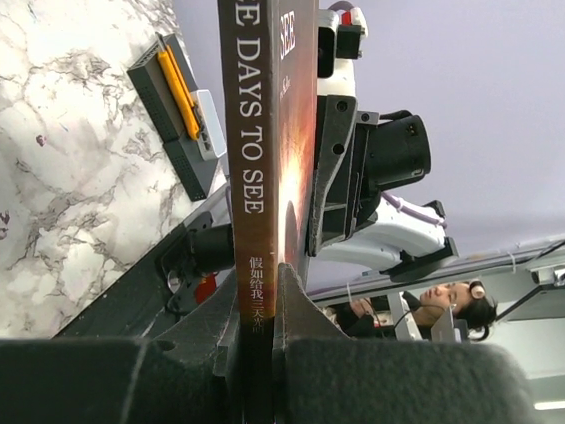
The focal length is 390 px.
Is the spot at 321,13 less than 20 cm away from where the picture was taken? no
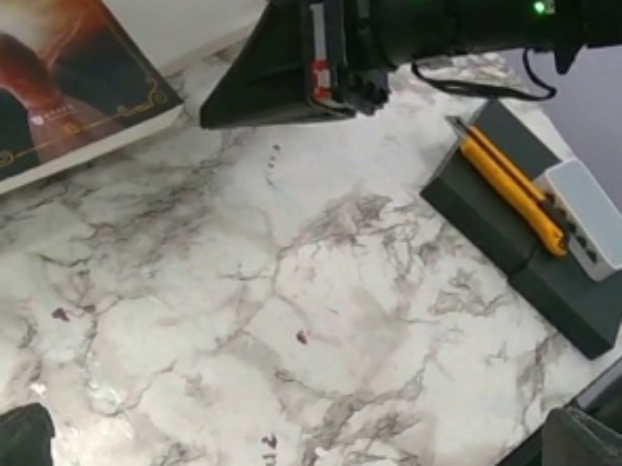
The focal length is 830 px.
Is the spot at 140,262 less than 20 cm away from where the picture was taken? no
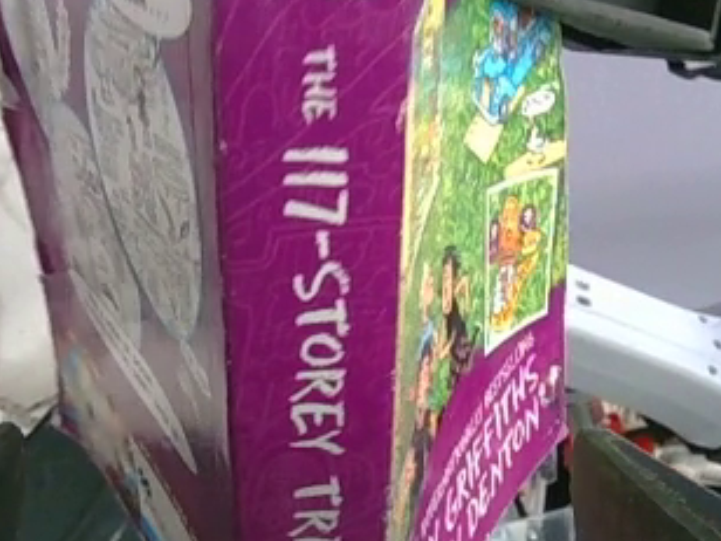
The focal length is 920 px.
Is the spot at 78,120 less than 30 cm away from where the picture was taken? yes
